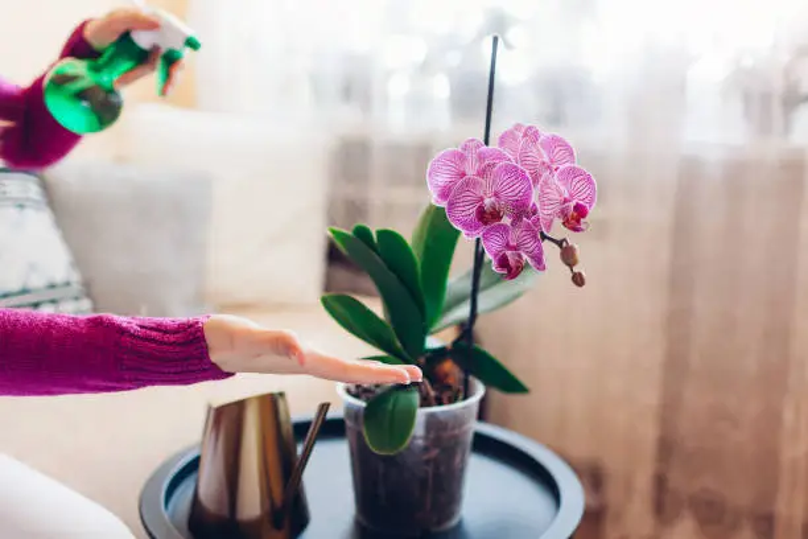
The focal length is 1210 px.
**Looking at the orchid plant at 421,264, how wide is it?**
about 21.5 cm

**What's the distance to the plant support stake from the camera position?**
about 101.8 cm

